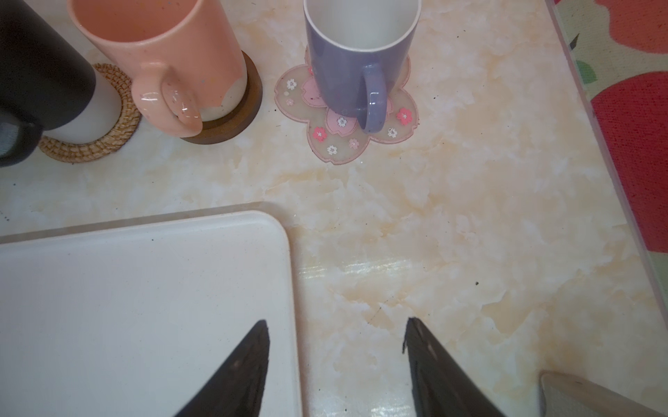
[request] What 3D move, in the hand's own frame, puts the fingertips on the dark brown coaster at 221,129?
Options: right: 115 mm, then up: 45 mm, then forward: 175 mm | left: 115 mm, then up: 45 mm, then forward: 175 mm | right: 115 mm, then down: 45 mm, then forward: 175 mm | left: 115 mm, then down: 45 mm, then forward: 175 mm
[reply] left: 115 mm, then up: 45 mm, then forward: 175 mm
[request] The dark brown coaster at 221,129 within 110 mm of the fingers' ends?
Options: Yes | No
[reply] No
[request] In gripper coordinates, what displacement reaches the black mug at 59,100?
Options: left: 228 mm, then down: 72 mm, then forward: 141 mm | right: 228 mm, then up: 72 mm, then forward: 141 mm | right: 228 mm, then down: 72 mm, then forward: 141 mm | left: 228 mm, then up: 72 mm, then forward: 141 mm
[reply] left: 228 mm, then up: 72 mm, then forward: 141 mm
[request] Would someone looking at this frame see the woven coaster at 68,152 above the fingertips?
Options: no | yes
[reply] yes
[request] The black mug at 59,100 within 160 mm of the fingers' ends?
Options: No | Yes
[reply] No
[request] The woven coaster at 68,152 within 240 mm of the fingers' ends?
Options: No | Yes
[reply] No
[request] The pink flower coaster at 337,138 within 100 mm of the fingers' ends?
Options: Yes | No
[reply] No
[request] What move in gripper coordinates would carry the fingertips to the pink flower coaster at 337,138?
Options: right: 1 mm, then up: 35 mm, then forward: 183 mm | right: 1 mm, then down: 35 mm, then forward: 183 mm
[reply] right: 1 mm, then up: 35 mm, then forward: 183 mm
